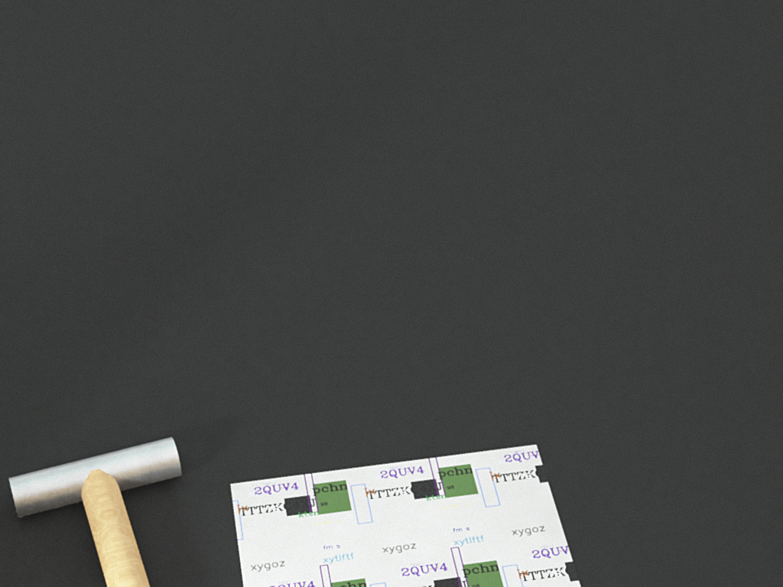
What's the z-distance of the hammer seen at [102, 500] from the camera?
Roughly 1.13 meters.
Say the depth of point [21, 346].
Roughly 1.28 meters.
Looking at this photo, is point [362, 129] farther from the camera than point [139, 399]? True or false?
True.
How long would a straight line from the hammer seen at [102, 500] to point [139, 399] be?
Roughly 0.12 meters.
